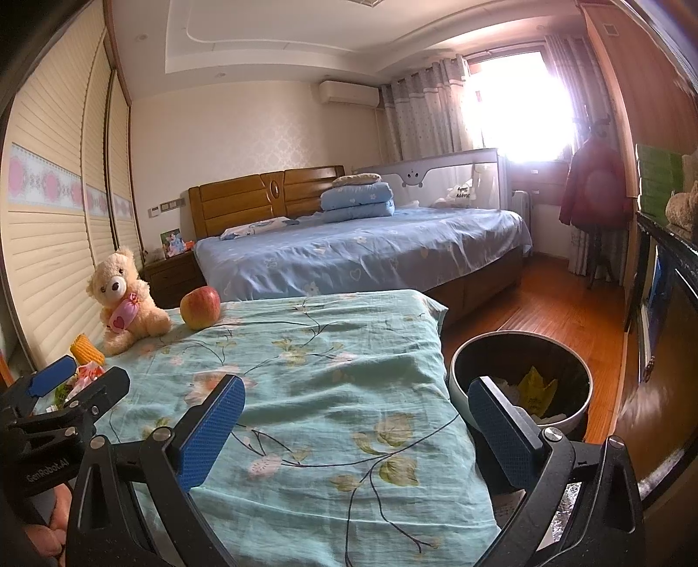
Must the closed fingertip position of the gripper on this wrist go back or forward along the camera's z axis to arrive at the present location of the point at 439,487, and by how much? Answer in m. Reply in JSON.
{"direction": "forward", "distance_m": 0.025}

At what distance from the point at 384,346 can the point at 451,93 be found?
294.3 centimetres

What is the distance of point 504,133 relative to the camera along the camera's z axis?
6.478 feet

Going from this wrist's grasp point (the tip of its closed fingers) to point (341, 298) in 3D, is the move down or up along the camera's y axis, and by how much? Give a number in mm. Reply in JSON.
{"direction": "up", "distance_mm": 38}

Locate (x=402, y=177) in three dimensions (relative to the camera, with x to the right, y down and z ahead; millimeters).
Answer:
(448, -1135, 2292)

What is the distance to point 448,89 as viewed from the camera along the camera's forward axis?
207.7 cm

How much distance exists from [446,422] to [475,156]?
1.998 meters

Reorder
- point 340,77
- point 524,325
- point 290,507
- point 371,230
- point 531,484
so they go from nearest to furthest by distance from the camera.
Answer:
point 531,484
point 290,507
point 371,230
point 524,325
point 340,77

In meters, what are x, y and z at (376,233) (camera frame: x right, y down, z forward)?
(0.078, -0.231, 0.917)

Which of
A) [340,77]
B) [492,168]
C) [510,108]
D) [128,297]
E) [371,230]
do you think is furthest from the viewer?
[340,77]

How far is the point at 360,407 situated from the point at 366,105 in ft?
12.261

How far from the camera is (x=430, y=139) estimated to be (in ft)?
8.405

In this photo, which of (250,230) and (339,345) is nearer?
(339,345)

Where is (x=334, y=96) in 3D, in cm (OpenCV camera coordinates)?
(-22.6, -236.6, 248.0)

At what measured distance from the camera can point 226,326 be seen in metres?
0.478

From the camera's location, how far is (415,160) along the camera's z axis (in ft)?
6.924

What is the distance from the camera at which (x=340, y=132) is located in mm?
2808

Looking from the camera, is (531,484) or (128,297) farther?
(128,297)

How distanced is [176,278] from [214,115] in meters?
1.690

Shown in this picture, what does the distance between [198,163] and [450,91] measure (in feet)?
8.730

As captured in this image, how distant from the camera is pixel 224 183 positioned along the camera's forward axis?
7.240ft

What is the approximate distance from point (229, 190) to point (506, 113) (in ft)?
9.307

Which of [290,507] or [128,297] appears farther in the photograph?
[128,297]

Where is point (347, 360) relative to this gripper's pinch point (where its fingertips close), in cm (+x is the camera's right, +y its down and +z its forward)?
(-0.9, 3.9, 20.0)

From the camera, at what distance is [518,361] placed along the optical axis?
1.194 feet

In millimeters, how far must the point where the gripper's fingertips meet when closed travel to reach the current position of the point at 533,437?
87

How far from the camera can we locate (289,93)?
2.344 metres
